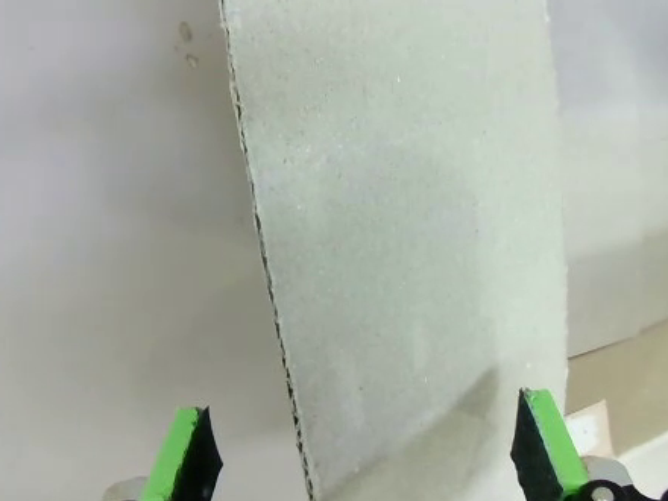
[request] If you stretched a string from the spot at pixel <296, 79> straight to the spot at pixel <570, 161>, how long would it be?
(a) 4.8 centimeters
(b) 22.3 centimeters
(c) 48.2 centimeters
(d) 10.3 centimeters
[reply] (b)
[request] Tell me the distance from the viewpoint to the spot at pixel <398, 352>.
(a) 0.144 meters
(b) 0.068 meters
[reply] (a)
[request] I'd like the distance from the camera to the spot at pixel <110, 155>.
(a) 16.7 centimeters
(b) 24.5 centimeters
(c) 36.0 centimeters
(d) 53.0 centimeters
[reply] (b)
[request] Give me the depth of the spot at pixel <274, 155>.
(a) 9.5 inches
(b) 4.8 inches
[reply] (b)
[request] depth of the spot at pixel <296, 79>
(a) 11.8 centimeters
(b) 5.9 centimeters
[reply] (a)
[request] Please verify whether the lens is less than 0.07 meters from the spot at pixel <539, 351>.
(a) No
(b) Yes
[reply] (a)
